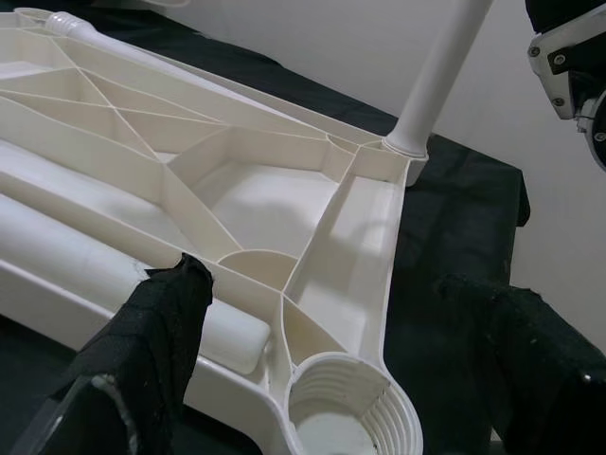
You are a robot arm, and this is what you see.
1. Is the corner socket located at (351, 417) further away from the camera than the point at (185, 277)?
yep
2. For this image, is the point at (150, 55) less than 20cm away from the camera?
nope
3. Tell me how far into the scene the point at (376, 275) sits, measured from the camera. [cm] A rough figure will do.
about 26cm
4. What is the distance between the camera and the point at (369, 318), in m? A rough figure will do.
about 0.22m
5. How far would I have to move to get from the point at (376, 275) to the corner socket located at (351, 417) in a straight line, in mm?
about 111mm
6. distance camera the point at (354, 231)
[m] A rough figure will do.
about 0.31m
